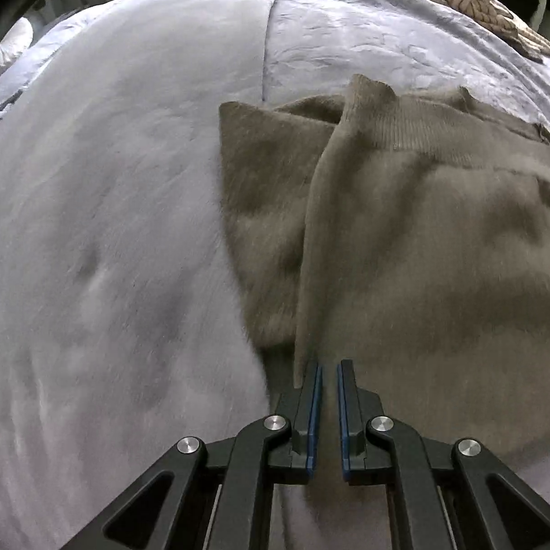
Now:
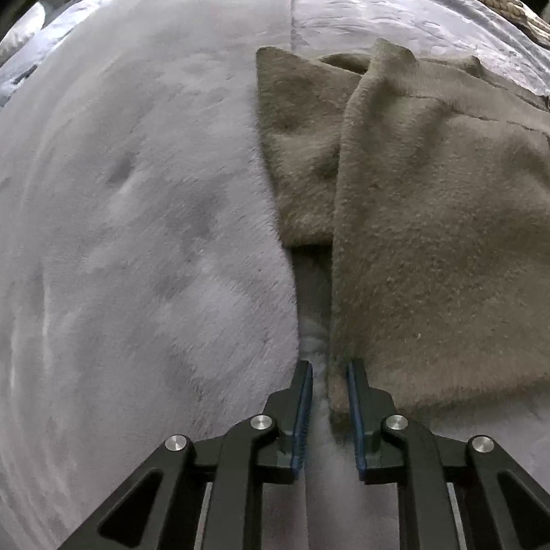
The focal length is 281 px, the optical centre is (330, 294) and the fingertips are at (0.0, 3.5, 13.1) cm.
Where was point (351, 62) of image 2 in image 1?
[327, 107]
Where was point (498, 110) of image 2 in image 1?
[484, 153]
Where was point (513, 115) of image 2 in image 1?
[501, 157]
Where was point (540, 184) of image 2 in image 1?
[524, 242]
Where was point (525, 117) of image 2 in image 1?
[514, 157]
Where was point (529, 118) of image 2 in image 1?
[519, 157]
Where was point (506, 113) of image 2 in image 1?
[493, 157]
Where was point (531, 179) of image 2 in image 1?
[514, 240]
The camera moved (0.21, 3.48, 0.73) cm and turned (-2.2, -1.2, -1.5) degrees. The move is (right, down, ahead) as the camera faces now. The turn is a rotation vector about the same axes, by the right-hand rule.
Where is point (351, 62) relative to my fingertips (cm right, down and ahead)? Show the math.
In image 1: (327, 107)
Lens distortion: too large to triangulate
Depth by eye ≈ 16.2 cm
Right of the camera ≈ 1.7 cm
Down from the camera ≈ -18.0 cm
Offset = (right, down, depth) − fingertips = (1.7, -18.0, 16.2) − (0.0, 3.5, 13.1) = (1.7, -21.5, 3.1) cm
Between the fingers? no
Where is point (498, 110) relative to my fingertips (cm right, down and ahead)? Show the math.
In image 1: (484, 153)
Lens distortion: too large to triangulate
Depth by eye ≈ 16.2 cm
Right of the camera ≈ 13.8 cm
Down from the camera ≈ -15.2 cm
Offset = (right, down, depth) − fingertips = (13.8, -15.2, 16.2) − (0.0, 3.5, 13.1) = (13.8, -18.7, 3.1) cm
Between the fingers? no
